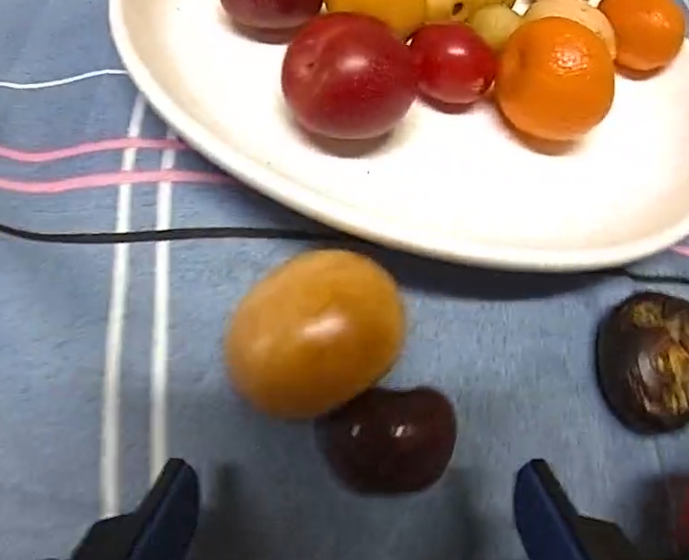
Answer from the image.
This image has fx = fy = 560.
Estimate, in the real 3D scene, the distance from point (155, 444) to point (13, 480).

A string stretched from point (155, 444) to point (13, 480) would measure 0.042 m.

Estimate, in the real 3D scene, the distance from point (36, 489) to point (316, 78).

A string stretched from point (36, 489) to point (316, 78) would measure 0.137 m.

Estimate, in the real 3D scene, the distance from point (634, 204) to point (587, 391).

A string stretched from point (634, 204) to point (587, 391) would measure 0.072 m.

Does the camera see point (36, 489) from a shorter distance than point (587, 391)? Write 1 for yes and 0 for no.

1

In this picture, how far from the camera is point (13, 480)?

From where the picture was taken, point (13, 480) is about 0.123 m away.

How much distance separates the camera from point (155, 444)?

The depth of point (155, 444) is 0.136 m.

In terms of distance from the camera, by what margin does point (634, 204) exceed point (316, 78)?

The offset in depth of point (634, 204) relative to point (316, 78) is 0.028 m.

